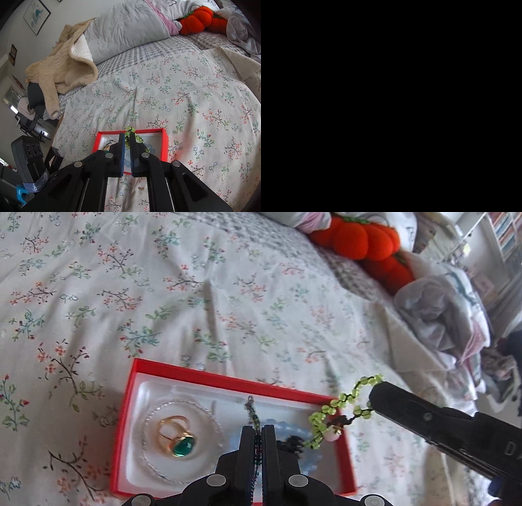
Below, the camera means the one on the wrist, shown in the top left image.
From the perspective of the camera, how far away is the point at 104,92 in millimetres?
483

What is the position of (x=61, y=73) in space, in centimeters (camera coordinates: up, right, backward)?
(37.7, -67.4, -81.4)

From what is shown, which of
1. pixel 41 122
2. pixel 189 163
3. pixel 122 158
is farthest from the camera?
pixel 41 122

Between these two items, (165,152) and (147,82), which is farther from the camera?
(147,82)

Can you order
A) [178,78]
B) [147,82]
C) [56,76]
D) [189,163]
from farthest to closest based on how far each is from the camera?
[56,76] → [147,82] → [178,78] → [189,163]

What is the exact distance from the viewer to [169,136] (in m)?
0.22

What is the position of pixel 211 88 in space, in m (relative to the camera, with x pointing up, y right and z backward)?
(0.066, 0.248, -0.217)

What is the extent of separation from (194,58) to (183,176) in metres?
0.41

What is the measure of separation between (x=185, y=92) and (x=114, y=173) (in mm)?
286

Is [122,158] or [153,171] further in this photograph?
[122,158]

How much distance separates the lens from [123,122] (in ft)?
1.04

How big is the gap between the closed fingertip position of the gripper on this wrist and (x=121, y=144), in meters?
0.03

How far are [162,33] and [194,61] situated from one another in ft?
1.07

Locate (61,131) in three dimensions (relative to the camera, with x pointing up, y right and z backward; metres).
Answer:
(-0.128, -0.406, -0.505)

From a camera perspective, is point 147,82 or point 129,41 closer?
point 147,82

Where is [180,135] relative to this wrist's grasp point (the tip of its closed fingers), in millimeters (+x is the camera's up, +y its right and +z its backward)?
(-22, 124, -79)

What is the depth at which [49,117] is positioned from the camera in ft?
3.21

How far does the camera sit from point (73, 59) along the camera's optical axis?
2.443ft

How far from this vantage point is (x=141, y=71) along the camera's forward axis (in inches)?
15.54

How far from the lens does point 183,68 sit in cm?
31.4

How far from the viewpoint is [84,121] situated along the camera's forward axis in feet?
1.41

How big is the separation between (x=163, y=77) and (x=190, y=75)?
0.353 ft

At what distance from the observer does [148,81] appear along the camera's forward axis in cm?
38.6

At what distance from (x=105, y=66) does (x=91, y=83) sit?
18.2cm

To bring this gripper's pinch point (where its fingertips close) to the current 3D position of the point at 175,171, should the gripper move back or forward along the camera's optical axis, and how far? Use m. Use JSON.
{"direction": "back", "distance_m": 0.071}

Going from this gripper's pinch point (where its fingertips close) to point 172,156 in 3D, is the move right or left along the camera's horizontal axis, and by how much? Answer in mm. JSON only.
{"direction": "right", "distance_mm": 98}

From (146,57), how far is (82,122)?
42.5cm
